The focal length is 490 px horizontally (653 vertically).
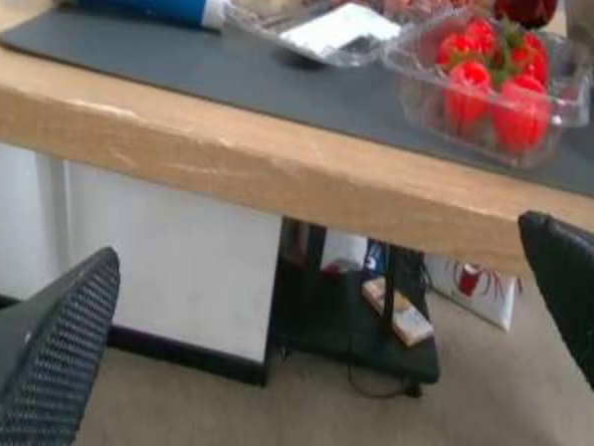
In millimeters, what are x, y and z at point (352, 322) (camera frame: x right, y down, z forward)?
(137, 182, 1194)

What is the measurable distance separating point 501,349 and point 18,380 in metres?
1.447

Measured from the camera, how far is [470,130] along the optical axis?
0.227 m

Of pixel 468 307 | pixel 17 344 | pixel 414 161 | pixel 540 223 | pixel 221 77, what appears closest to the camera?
pixel 17 344

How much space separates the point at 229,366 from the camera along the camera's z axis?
1079 mm

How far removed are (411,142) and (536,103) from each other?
0.054 metres

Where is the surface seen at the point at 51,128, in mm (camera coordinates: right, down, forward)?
(-106, -30, 202)

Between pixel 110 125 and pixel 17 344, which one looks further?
pixel 110 125

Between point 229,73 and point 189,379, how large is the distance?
89.0 cm

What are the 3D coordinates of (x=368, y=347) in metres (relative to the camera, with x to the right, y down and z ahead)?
(0.169, 0.220, 1.146)

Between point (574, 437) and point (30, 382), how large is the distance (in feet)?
4.491

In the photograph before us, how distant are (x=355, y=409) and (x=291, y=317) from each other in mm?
215

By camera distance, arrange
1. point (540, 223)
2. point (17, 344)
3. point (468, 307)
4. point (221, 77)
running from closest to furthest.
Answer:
point (17, 344)
point (540, 223)
point (221, 77)
point (468, 307)

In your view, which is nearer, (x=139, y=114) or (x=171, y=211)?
(x=139, y=114)

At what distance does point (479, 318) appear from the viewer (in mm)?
1448

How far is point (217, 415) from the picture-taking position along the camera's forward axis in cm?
101.1

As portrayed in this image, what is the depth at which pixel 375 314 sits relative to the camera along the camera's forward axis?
123.5cm

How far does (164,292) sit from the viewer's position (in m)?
1.025

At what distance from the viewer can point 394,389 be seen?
1.174 meters

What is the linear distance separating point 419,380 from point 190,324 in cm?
53.2

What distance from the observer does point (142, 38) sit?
26.9 cm

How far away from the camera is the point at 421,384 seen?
1.204 metres

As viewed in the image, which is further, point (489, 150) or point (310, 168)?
point (489, 150)
